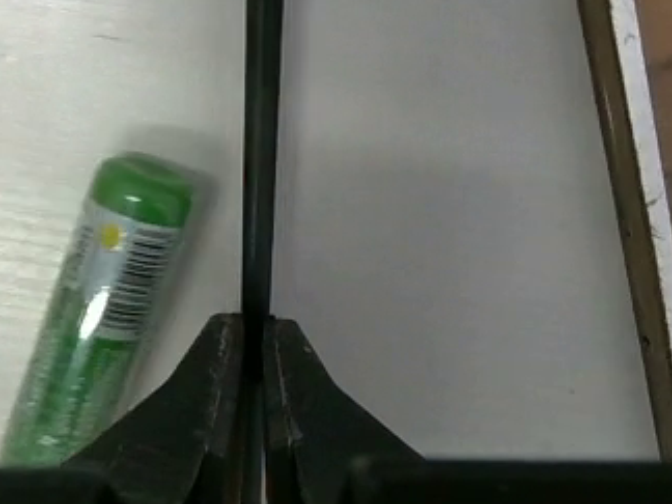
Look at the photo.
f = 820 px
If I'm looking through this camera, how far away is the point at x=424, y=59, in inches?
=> about 5.7 in
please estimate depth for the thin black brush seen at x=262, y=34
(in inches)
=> about 5.4 in
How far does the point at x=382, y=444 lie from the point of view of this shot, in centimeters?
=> about 8.7 cm
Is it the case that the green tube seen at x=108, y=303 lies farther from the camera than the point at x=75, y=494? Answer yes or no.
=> yes
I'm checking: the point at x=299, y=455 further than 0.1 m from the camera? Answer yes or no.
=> no
